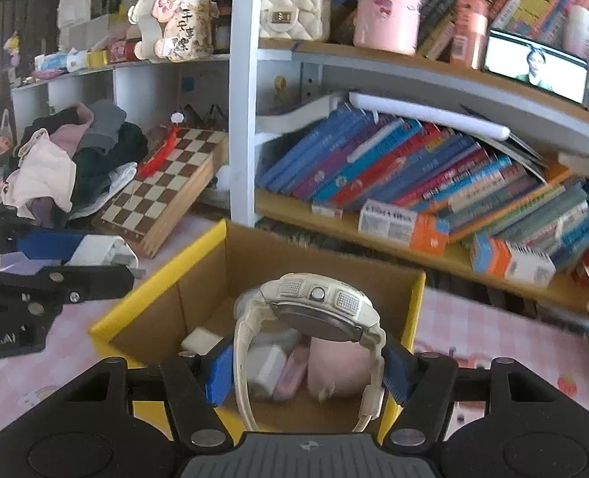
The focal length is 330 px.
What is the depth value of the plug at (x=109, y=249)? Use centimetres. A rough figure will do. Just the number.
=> 16
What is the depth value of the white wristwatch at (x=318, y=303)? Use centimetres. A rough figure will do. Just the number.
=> 12
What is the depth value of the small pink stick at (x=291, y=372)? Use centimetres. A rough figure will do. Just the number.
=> 33
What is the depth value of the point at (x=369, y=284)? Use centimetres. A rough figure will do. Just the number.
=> 35
